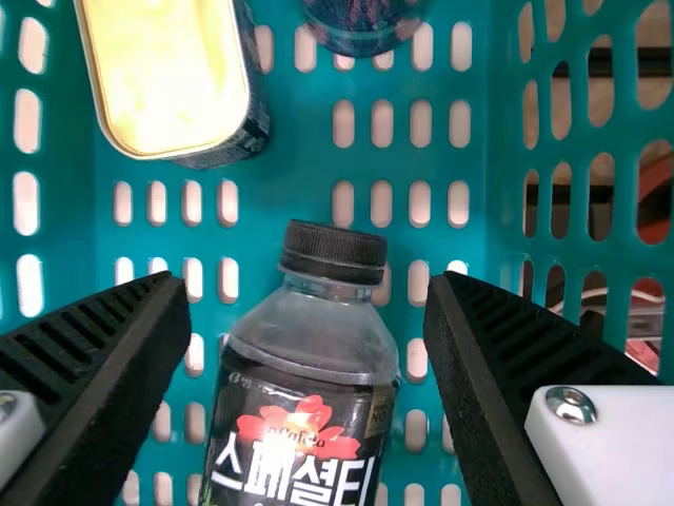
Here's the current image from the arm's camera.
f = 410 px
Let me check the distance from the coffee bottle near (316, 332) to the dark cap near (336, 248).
3cm

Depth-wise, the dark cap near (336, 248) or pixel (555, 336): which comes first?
pixel (555, 336)

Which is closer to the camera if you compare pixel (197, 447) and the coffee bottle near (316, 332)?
the coffee bottle near (316, 332)

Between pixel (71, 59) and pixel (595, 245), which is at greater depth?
pixel (71, 59)

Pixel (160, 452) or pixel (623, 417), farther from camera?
pixel (160, 452)

